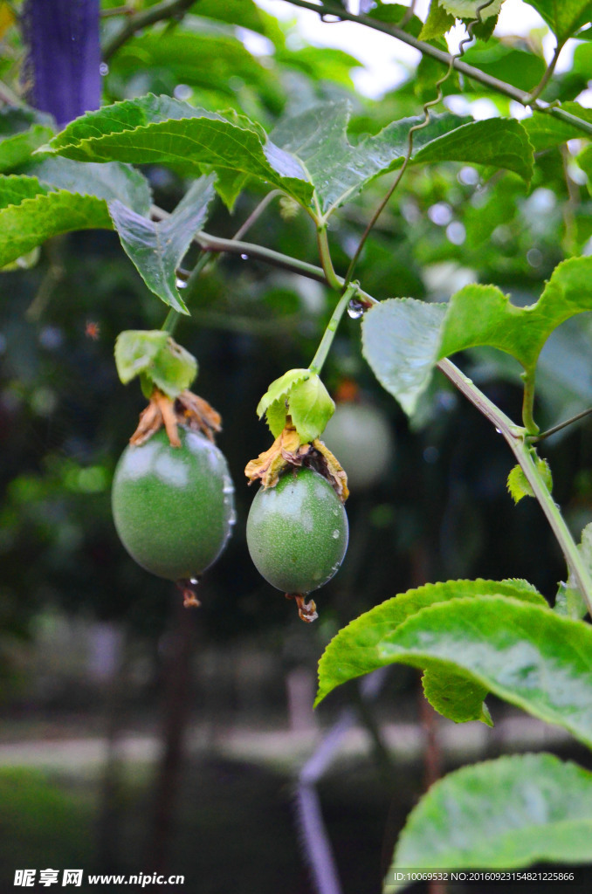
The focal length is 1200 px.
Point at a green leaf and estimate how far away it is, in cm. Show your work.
Location: (181, 142)
Edge pixels: (68, 124), (300, 165)
Size in the image = √((300 - 68)² + (165 - 124)²) = 236 px
Actual size ≈ 7.8 cm
Depth = focal length · actual size / size in the image = 1200 · 7.8 / 236 = 39.7 cm
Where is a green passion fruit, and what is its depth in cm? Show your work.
Location: (173, 505)
Edge pixels: (161, 429), (176, 580)
Size in the image = √((176 - 161)² + (580 - 429)²) = 152 px
Actual size ≈ 5.8 cm
Depth = focal length · actual size / size in the image = 1200 · 5.8 / 152 = 45.8 cm
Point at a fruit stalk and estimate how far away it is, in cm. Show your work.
Location: (332, 329)
Edge pixels: (312, 372), (354, 283)
Size in the image = √((354 - 312)² + (372 - 283)²) = 98 px
Actual size ≈ 3.2 cm
Depth = focal length · actual size / size in the image = 1200 · 3.2 / 98 = 39.2 cm
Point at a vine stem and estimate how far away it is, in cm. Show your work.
Location: (206, 256)
Edge pixels: (161, 327), (271, 189)
Size in the image = √((271 - 161)² + (327 - 189)²) = 176 px
Actual size ≈ 6.9 cm
Depth = focal length · actual size / size in the image = 1200 · 6.9 / 176 = 47.0 cm
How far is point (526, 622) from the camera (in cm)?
32.6
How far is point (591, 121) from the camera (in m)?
0.47
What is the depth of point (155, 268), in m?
0.41
